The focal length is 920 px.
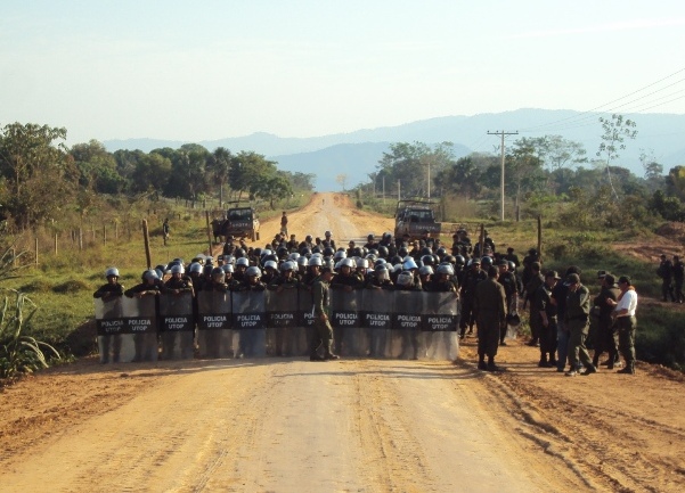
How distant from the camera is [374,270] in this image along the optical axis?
18.5m

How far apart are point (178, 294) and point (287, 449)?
775 cm

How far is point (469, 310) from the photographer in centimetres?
1970

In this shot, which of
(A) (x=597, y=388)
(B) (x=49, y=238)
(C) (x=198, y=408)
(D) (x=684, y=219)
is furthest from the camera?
(D) (x=684, y=219)

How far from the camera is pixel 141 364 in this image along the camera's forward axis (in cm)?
1708

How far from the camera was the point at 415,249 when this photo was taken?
25.9 m

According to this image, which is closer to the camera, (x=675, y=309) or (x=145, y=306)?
(x=145, y=306)

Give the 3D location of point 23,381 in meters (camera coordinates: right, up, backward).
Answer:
(-5.64, -2.40, -16.31)

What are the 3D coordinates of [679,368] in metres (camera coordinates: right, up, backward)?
(7.43, -2.69, -20.33)

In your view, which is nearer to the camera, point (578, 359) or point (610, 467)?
point (610, 467)

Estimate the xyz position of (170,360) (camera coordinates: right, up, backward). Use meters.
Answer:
(-3.24, -2.14, -17.36)

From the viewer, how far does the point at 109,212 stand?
193 feet

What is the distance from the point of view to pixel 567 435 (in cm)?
1116

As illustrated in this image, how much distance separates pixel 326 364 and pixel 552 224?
1792 inches

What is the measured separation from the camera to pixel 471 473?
9305 mm

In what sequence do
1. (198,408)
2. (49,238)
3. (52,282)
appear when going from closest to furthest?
(198,408) < (52,282) < (49,238)

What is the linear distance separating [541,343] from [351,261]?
4135 millimetres

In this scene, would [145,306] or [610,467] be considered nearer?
[610,467]

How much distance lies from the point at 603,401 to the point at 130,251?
3517cm

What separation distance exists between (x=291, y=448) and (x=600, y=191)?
55044mm

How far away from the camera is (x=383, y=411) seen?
1203 cm

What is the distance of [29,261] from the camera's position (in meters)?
35.7

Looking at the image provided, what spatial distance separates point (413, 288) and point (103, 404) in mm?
6553
